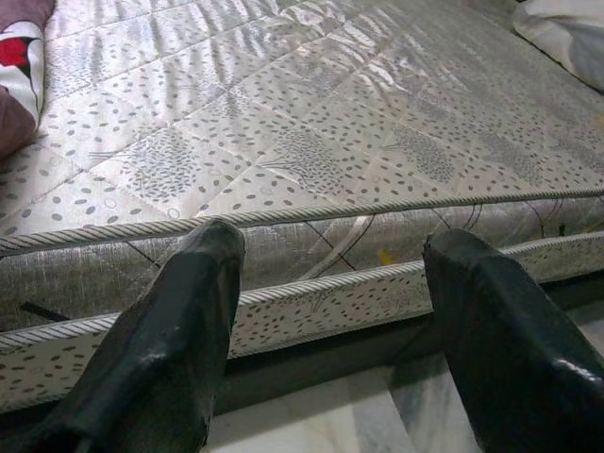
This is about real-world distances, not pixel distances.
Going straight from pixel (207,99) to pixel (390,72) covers 32 cm.
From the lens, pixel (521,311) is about 6 cm away.
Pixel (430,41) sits 77 cm from the camera.
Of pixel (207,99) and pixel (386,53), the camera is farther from pixel (386,53).
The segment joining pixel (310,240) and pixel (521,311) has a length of 28 cm.
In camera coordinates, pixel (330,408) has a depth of 66 cm.
